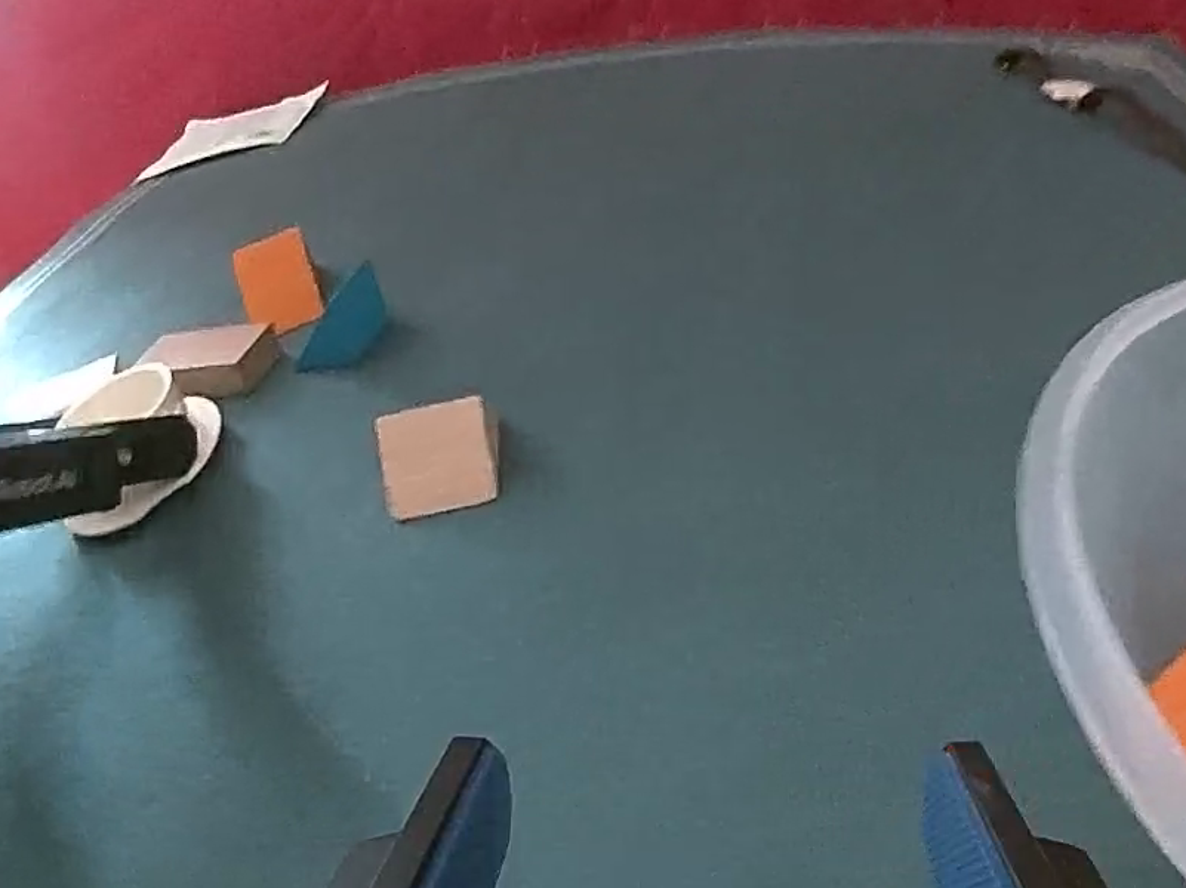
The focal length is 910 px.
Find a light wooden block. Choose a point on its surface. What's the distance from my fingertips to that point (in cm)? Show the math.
Where the fingertips would meet: at (717, 766), depth ~ 12.9 cm
Light wooden block: at (440, 459), depth ~ 23.0 cm
Forward = object depth - fingertip depth = 23.0 - 12.9 = 10.1 cm
Right of the fingertips ~ -7.1 cm
Down from the fingertips ~ -5.1 cm
Distance = sqrt(forward**2 + right**2 + down**2) = sqrt(10.1**2 + (-7.1)**2 + (-5.1)**2) = 13.4 cm
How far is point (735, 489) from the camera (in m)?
0.222
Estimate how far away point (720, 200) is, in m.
0.357
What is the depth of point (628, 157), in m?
0.409
